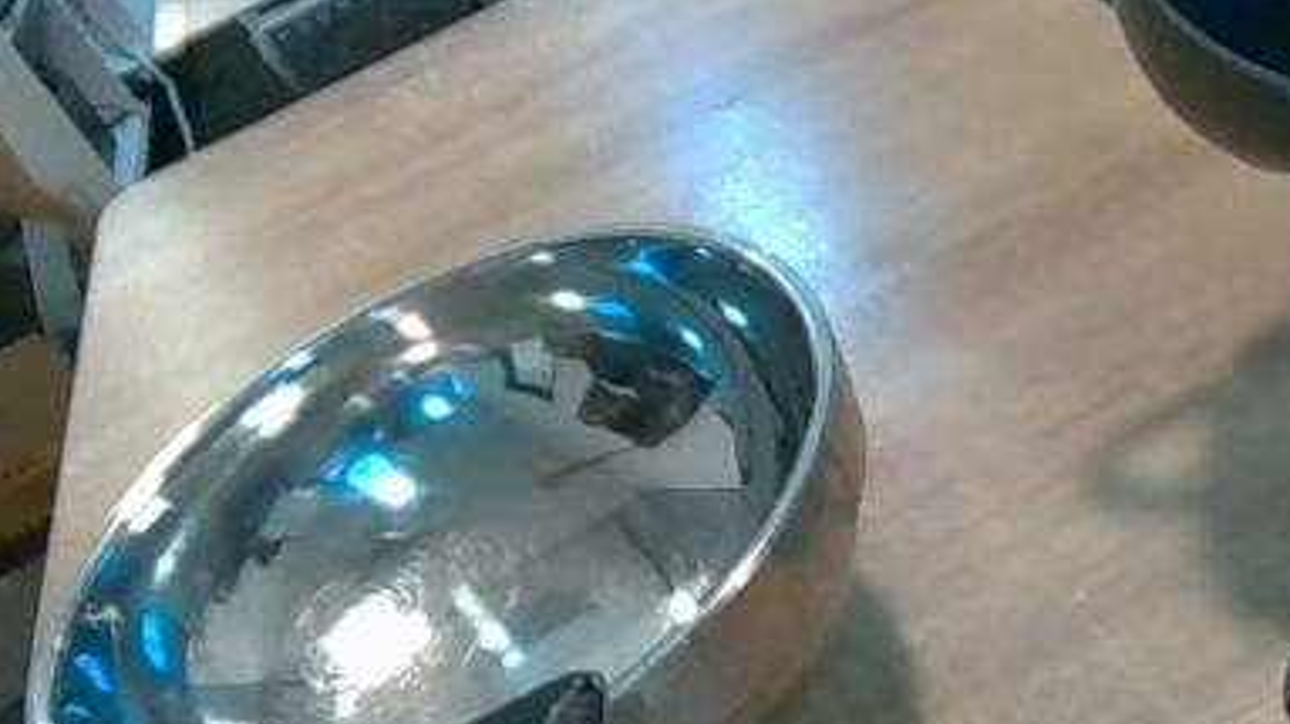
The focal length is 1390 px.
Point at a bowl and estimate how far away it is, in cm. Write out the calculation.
Location: (453, 537)
Edges: (65, 618), (855, 529)
Size in the image = sqrt((855 - 65)^2 + (618 - 529)^2) = 795 px
True size ≈ 16.8 cm
Depth = focal length * true size / size in the image = 1390 * 16.8 / 795 = 29.4 cm
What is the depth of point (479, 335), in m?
0.336
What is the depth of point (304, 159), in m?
0.653
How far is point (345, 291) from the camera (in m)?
0.532
